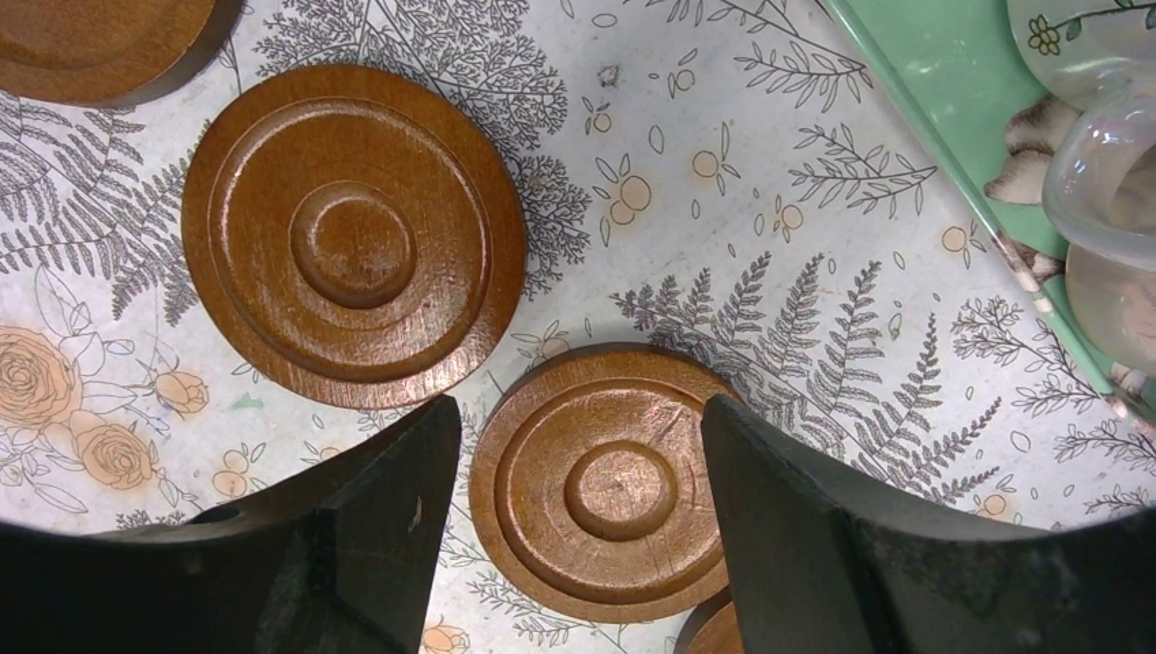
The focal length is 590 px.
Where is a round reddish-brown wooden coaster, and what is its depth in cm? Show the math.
Location: (355, 228)
Opposite edges: (183, 236), (524, 236)
Size in pixels = 524 - 183 = 341 px
Real size ≈ 10.9 cm
Depth = focal length · real size / size in pixels = 590 · 10.9 / 341 = 18.9 cm
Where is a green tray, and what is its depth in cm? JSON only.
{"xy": [937, 47], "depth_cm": 17.6}
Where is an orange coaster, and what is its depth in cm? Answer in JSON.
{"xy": [90, 51], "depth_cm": 17.1}
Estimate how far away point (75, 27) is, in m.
0.170
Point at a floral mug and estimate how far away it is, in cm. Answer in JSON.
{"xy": [1085, 40], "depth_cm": 14.8}
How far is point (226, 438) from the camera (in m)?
0.217
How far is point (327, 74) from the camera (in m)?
0.173
